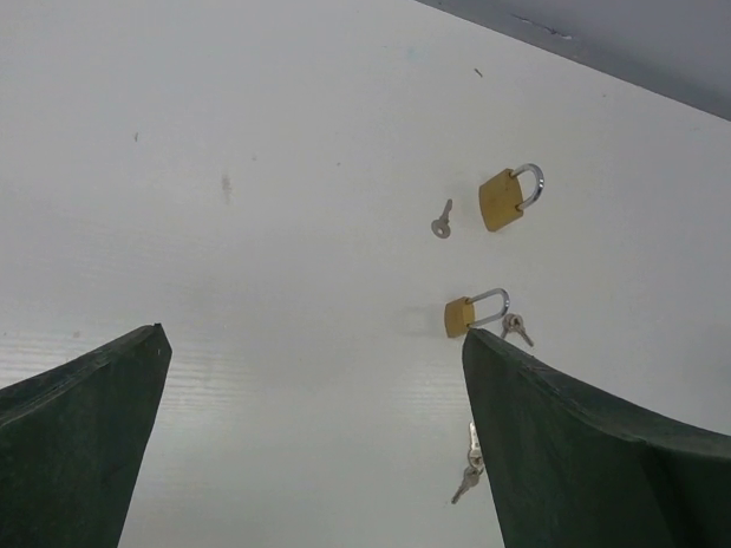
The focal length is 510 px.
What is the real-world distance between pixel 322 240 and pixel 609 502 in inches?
14.02

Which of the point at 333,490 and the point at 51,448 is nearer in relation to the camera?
the point at 51,448

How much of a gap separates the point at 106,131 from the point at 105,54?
0.067 m

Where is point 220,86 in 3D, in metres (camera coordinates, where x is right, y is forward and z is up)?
(-0.121, 0.417, 0.155)

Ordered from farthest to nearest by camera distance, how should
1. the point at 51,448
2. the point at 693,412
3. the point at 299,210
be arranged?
the point at 693,412 → the point at 299,210 → the point at 51,448

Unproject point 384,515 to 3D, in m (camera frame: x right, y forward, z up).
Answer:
(0.013, 0.371, -0.176)

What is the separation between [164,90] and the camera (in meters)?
0.394

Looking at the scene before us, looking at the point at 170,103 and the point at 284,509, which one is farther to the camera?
the point at 170,103

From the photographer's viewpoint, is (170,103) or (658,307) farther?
(658,307)

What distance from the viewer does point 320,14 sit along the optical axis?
0.490 meters

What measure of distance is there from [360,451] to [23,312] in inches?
9.75

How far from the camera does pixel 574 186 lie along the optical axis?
57.7cm

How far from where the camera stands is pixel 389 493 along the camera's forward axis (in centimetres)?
37.8

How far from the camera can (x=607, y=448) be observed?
0.073 m

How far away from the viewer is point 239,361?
0.357 metres

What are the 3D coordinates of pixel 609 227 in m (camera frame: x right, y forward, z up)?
(0.269, 0.583, 0.052)

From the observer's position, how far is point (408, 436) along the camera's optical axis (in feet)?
1.308

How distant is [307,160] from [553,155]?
29.5cm

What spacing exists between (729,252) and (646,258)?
16.5 centimetres

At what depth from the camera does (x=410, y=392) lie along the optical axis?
41.1 centimetres

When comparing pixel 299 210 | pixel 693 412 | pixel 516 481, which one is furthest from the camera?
pixel 693 412

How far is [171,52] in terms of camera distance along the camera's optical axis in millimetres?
407

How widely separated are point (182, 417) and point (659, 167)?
0.633 meters
